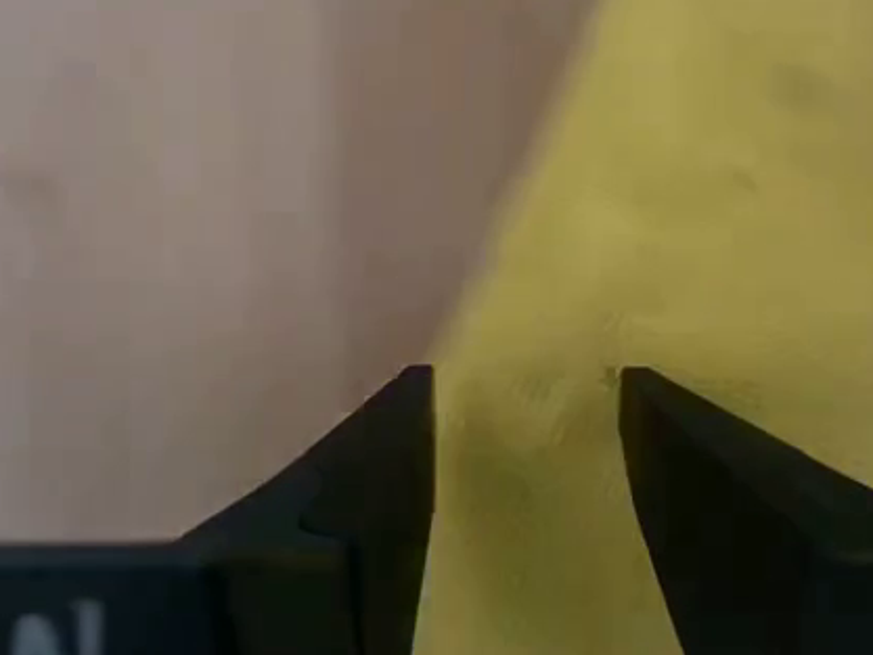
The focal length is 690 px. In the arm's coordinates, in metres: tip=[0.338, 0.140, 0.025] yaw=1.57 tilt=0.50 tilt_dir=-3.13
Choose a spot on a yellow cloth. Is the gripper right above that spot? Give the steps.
Yellow cloth: at (821, 220)
Spot straight below the gripper: (522, 401)
Error right in the picture ≈ 0.062 m
Error up in the picture ≈ 0.036 m
Picture right, in the arm's axes = (cos(yaw), sin(yaw)) = (cos(1.57), sin(1.57)) = (0.001, 1.000)
Picture up, in the arm's axes = (-sin(yaw), cos(yaw)) = (-1.000, 0.001)
Move = error right × picture right + error up × picture up = 0.062 × (0.001, 1.000) + 0.036 × (-1.000, 0.001) = (-0.036, 0.062) m
New position = tip + move = (0.338, 0.140) + (-0.036, 0.062) = (0.302, 0.202) m
Length of the move = √((-0.036)² + 0.062²) = 0.072 m
Lined up (within 0.02 m)? 0.072 ≥ 0.02, so no
